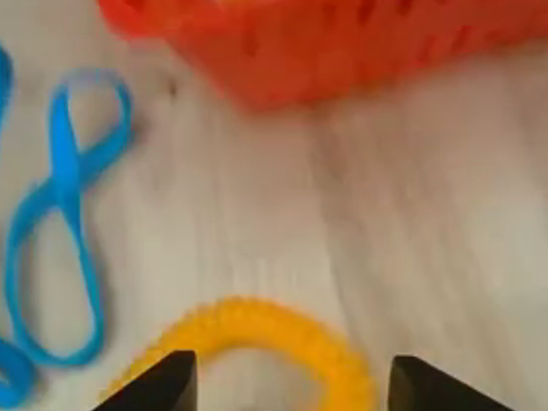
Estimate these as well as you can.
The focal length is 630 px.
[request] Tell me how far into the scene the yellow coil located at (x=254, y=402) sits, measured from the camera. I need it in m. Just the number.
[reply] 0.146
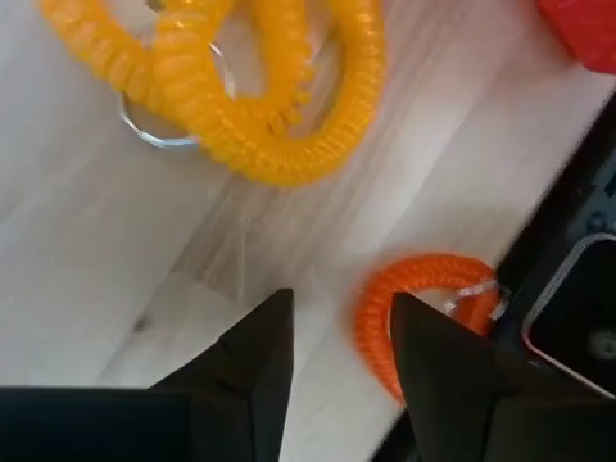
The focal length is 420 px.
[request] Tell me how far into the scene the yellow coil located at (x=258, y=77) sits, measured from the camera. I need it in m. Just the number.
[reply] 0.101
